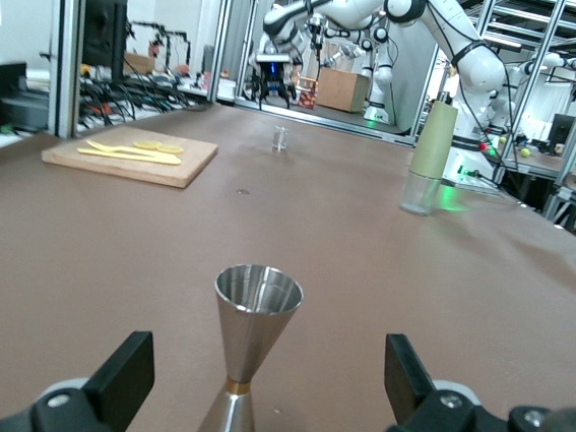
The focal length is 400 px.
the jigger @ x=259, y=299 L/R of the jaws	Left.
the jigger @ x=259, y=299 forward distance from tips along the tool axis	0.059 m.
